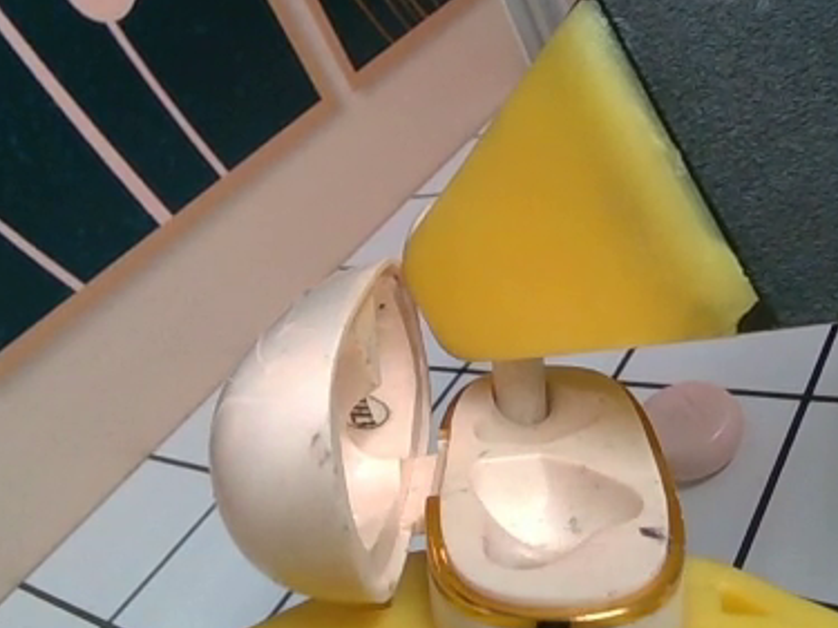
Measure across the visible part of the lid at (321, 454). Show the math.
Physical size ≈ 2.8 cm
Edge pixels: (316, 289), (326, 599)
Apparent size = sqrt((326 - 316)^2 + (599 - 289)^2) = 310 px
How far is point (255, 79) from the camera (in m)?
0.631
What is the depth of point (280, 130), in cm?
64.7
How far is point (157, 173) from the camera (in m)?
0.571
